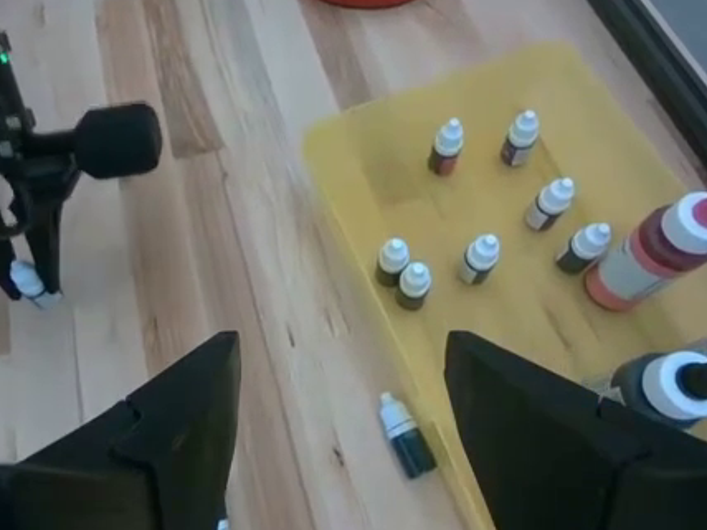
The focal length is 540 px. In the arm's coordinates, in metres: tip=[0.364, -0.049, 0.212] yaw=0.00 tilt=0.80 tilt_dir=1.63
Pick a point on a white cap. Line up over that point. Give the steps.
White cap: pixel (681, 406)
Going straight down, the gripper lands at: (334, 454)
Offset right in the image: about 0.141 m
Offset up in the image: about 0.008 m
Image right, in the arm's axes = (cos(yaw), sin(yaw)) = (cos(0.00), sin(0.00)) = (1.000, 0.000)
Image up, in the arm's axes = (-sin(yaw), cos(yaw)) = (0.000, 1.000)
Move = offset right * image right + offset up * image up = 0.141 * (1.000, 0.000) + 0.008 * (0.000, 1.000) = (0.141, 0.008) m
Goal = tip + move = (0.364, -0.049) + (0.141, 0.008) = (0.505, -0.041) m
Distance to move = sqrt(0.141^2 + 0.008^2) = 0.141 m
Lined up to begin with (within 0.02 m)? 0.141 >= 0.02, so no
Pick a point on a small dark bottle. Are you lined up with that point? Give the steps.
Small dark bottle: pixel (413, 453)
Going straight down, the gripper lands at: (334, 454)
Offset right in the image: about 0.043 m
Offset up in the image: about -0.001 m
Image right, in the arm's axes = (cos(yaw), sin(yaw)) = (cos(0.00), sin(0.00)) = (1.000, 0.000)
Image up, in the arm's axes = (-sin(yaw), cos(yaw)) = (0.000, 1.000)
Move = offset right * image right + offset up * image up = 0.043 * (1.000, 0.000) + (-0.001) * (0.000, 1.000) = (0.043, -0.001) m
Goal = tip + move = (0.364, -0.049) + (0.043, -0.001) = (0.407, -0.050) m
Distance to move = sqrt(0.043^2 + (-0.001)^2) = 0.043 m
Lined up (within 0.02 m)? 0.043 >= 0.02, so no
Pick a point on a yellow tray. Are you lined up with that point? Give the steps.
Yellow tray: pixel (387, 198)
Going straight down, the gripper lands at: (334, 454)
Offset right in the image: about 0.042 m
Offset up in the image: about 0.168 m
Image right, in the arm's axes = (cos(yaw), sin(yaw)) = (cos(0.00), sin(0.00)) = (1.000, 0.000)
Image up, in the arm's axes = (-sin(yaw), cos(yaw)) = (0.000, 1.000)
Move = offset right * image right + offset up * image up = 0.042 * (1.000, 0.000) + 0.168 * (0.000, 1.000) = (0.042, 0.168) m
Goal = tip + move = (0.364, -0.049) + (0.042, 0.168) = (0.406, 0.119) m
Distance to move = sqrt(0.042^2 + 0.168^2) = 0.173 m
Lined up (within 0.02 m)? 0.173 >= 0.02, so no
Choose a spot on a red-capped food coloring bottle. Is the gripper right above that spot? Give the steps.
Red-capped food coloring bottle: pixel (678, 238)
Going straight down, the gripper lands at: (334, 454)
Offset right in the image: about 0.166 m
Offset up in the image: about 0.087 m
Image right, in the arm's axes = (cos(yaw), sin(yaw)) = (cos(0.00), sin(0.00)) = (1.000, 0.000)
Image up, in the arm's axes = (-sin(yaw), cos(yaw)) = (0.000, 1.000)
Move = offset right * image right + offset up * image up = 0.166 * (1.000, 0.000) + 0.087 * (0.000, 1.000) = (0.166, 0.087) m
Goal = tip + move = (0.364, -0.049) + (0.166, 0.087) = (0.530, 0.038) m
Distance to move = sqrt(0.166^2 + 0.087^2) = 0.187 m
Lined up (within 0.02 m)? 0.187 >= 0.02, so no
